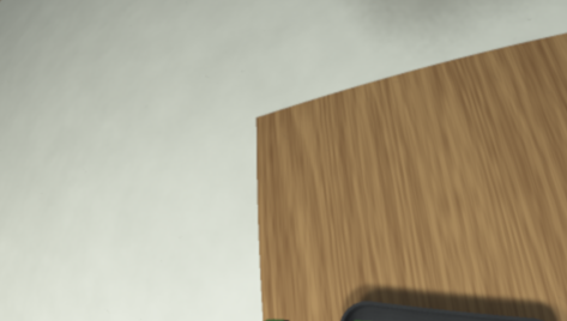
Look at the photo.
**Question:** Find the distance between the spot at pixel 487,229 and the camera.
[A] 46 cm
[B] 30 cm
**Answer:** B

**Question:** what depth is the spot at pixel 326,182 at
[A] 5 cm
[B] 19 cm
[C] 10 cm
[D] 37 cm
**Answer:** D

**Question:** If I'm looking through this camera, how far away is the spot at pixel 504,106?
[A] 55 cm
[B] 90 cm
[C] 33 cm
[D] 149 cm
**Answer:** C

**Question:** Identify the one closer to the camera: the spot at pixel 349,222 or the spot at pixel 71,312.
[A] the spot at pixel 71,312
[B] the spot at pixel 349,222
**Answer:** B

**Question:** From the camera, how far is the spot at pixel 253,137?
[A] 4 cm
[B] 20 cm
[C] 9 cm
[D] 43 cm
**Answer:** D

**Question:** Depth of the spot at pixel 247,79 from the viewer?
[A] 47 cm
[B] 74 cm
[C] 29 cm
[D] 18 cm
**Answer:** A

